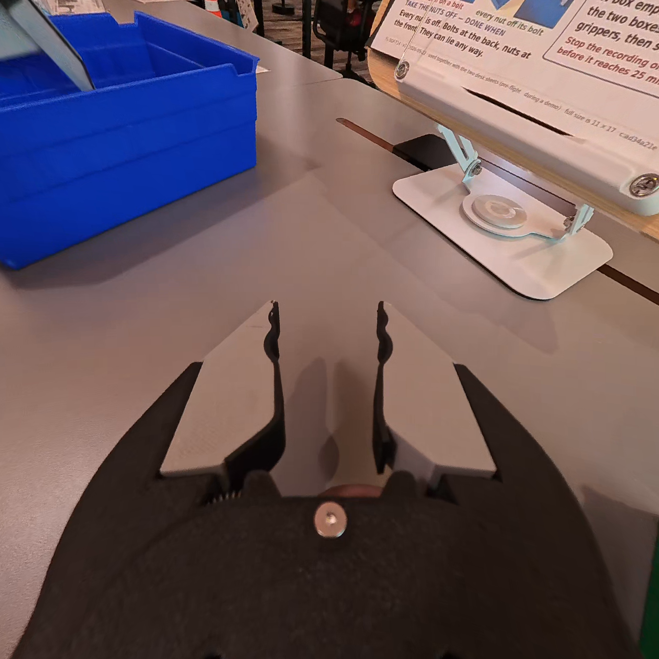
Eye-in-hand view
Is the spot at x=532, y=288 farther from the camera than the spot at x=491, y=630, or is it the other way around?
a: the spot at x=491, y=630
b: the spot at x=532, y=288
b: the spot at x=532, y=288
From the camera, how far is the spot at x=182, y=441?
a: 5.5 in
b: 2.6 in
b: 2.6 in
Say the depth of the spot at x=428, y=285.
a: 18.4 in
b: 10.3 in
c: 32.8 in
b: 10.3 in
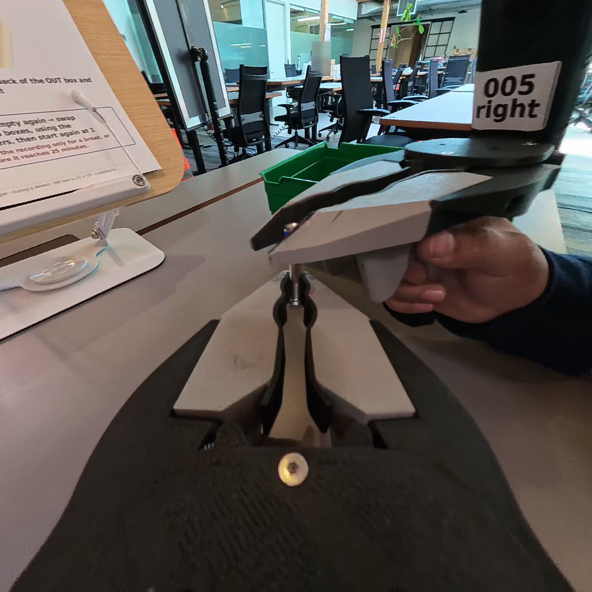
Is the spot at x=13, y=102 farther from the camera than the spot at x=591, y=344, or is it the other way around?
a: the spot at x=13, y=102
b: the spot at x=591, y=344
a: the spot at x=13, y=102
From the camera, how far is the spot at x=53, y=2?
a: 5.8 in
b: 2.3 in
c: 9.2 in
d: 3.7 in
c: 9.2 in
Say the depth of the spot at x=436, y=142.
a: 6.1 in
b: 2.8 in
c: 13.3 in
a: 6.1 in
